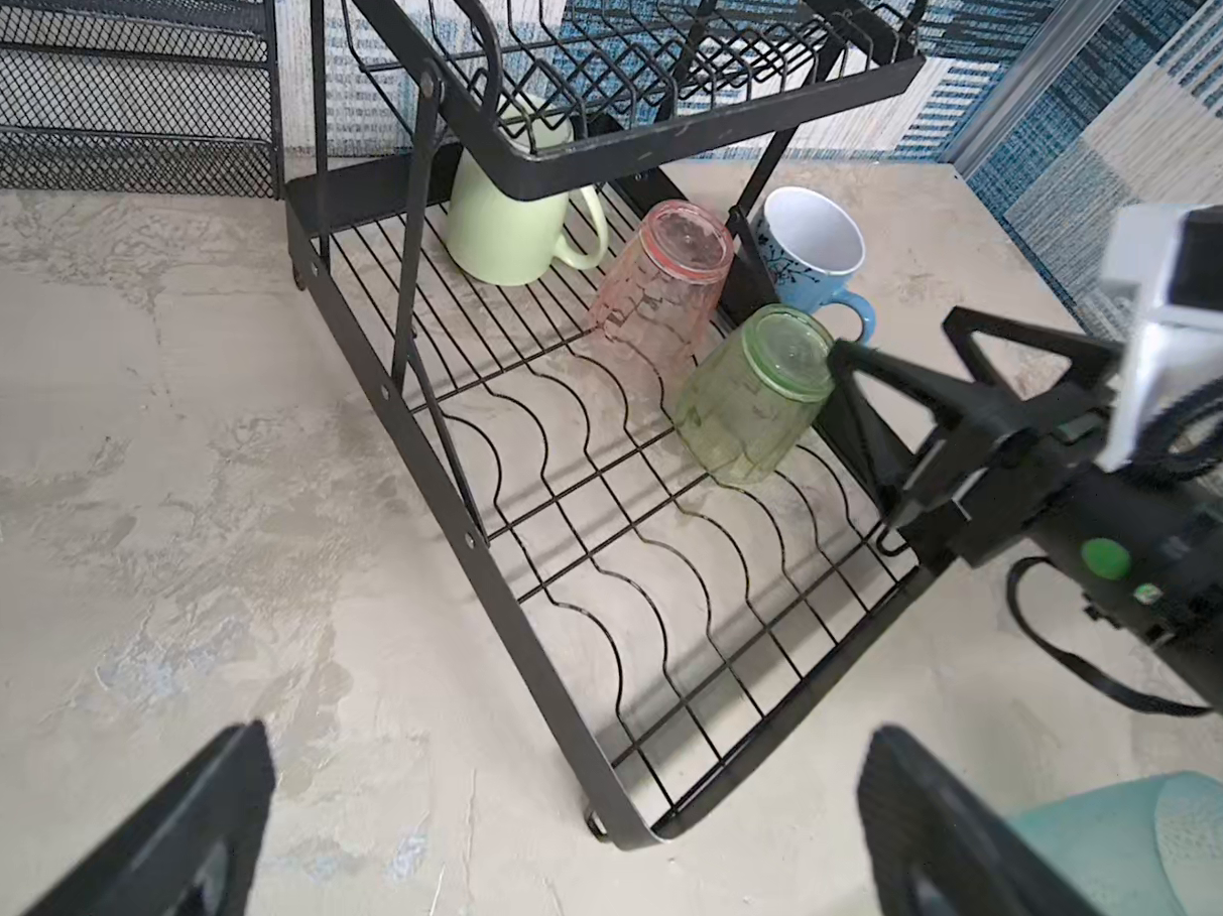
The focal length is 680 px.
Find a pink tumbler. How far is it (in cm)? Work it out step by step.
Pixel: (657, 293)
Endpoints: (626, 353), (712, 218)
Size in the image = √((712 − 626)² + (353 − 218)²) = 160 px
Physical size ≈ 10.5 cm
Depth = focal length × physical size ÷ size in the image = 680 × 10.5 ÷ 160 = 44.6 cm
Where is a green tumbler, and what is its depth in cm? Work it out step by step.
Pixel: (752, 399)
Endpoints: (696, 459), (823, 327)
Size in the image = √((823 − 696)² + (459 − 327)²) = 183 px
Physical size ≈ 11.5 cm
Depth = focal length × physical size ÷ size in the image = 680 × 11.5 ÷ 183 = 42.7 cm
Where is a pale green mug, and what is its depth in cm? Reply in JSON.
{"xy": [503, 235], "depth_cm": 45.6}
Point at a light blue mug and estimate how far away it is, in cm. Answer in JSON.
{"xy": [806, 231], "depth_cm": 53.0}
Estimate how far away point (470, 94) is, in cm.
23.2
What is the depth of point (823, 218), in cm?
52.4
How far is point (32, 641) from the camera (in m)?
0.32
